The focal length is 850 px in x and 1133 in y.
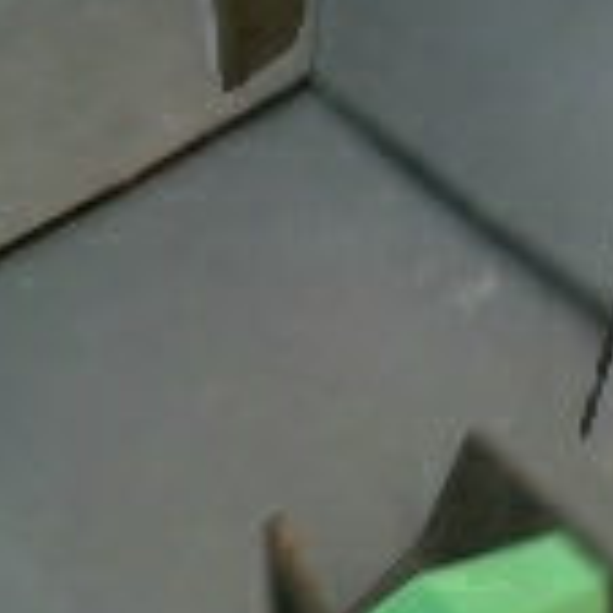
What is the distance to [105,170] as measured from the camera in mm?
490

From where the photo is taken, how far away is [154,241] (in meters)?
0.473

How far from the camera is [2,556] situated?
35.1cm

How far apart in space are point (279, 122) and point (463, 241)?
14.0 centimetres

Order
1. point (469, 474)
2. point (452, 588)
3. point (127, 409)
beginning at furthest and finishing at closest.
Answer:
point (127, 409) → point (469, 474) → point (452, 588)

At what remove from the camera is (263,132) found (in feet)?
1.761

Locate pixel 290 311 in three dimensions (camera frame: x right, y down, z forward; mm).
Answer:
(-8, 3, 438)

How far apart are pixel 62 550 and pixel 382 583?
0.132 meters

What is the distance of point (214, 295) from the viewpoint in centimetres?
44.5

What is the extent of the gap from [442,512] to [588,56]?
220mm

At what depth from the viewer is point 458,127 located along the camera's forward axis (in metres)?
0.489

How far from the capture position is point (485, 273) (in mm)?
454

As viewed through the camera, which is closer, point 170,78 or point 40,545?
point 40,545

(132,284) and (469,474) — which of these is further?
(132,284)

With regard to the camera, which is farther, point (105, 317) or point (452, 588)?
point (105, 317)

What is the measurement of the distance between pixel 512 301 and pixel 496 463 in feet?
0.420

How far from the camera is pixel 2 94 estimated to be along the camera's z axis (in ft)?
1.533

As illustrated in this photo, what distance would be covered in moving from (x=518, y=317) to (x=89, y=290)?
0.222 metres

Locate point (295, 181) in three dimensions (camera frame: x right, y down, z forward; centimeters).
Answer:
(-0.6, -5.4, 50.6)

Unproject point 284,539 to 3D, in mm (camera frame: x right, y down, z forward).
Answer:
(-7, 55, 263)

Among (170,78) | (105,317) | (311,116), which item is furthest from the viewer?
(311,116)

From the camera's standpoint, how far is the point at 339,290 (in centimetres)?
44.7
